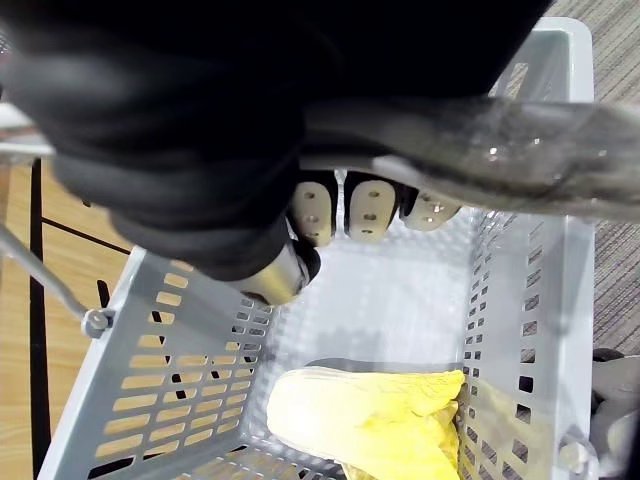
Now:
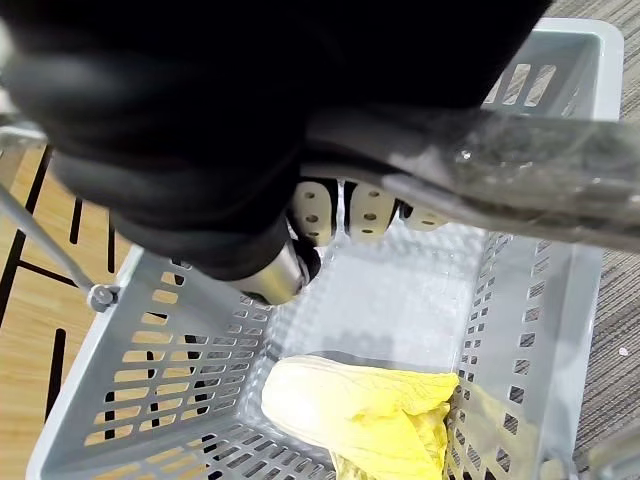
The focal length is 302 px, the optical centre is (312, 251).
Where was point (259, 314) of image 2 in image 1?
hidden
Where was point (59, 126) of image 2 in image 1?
on the gripper
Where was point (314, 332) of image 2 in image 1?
hidden
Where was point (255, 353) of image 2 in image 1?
hidden
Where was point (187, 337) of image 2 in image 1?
hidden
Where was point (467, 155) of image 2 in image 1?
moved
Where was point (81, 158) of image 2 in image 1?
on the gripper
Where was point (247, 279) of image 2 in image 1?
on the gripper
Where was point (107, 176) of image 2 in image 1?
on the gripper
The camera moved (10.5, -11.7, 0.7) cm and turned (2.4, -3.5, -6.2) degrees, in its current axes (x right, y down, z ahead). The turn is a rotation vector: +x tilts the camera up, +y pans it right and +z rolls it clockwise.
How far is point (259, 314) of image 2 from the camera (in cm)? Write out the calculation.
Match in image 1: hidden, so can't triangulate
Depth by eye ≈ 35.5 cm
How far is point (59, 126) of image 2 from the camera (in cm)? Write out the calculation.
Match in image 1: it moves with the camera, so can't triangulate
Depth by eye ≈ 4.6 cm
